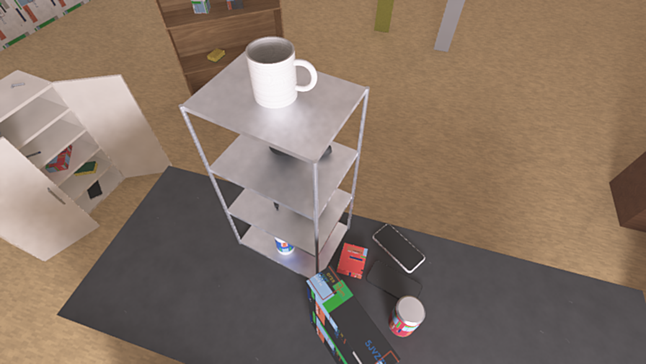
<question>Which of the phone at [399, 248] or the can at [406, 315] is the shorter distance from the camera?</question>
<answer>The can.</answer>
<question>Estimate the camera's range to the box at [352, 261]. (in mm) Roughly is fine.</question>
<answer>929 mm.</answer>
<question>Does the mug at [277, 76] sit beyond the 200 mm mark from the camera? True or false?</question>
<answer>True.</answer>
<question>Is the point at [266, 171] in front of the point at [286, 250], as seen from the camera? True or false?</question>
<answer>True.</answer>
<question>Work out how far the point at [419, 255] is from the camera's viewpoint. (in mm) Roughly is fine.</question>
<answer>961 mm.</answer>
